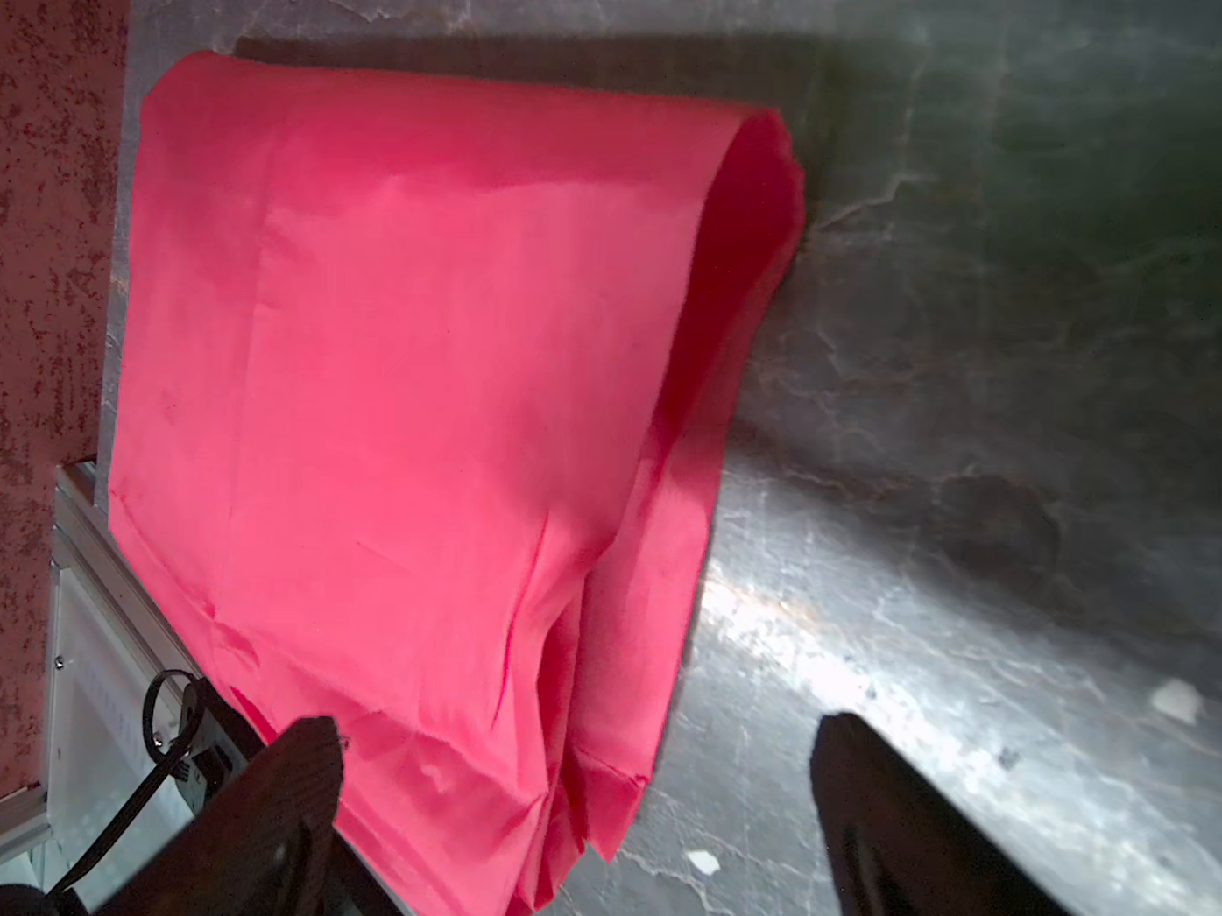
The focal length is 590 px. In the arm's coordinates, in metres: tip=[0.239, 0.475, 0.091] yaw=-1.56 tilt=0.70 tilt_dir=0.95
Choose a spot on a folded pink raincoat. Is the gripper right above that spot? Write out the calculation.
Folded pink raincoat: pixel (417, 359)
Spot straight below the gripper: (731, 608)
Error right in the image: about -0.065 m
Error up in the image: about 0.061 m
Image right, in the arm's axes = (cos(yaw), sin(yaw)) = (cos(-1.56), sin(-1.56)) = (0.011, -1.000)
Image up, in the arm's axes = (-sin(yaw), cos(yaw)) = (1.000, 0.011)
Move = error right * image right + error up * image up = -0.065 * (0.011, -1.000) + 0.061 * (1.000, 0.011) = (0.060, 0.066) m
Target = tip + move = (0.239, 0.475) + (0.060, 0.066) = (0.299, 0.541) m
Length of the move = sqrt(0.060^2 + 0.066^2) = 0.089 m
Lined up (within 0.02 m)? 0.089 >= 0.02, so no
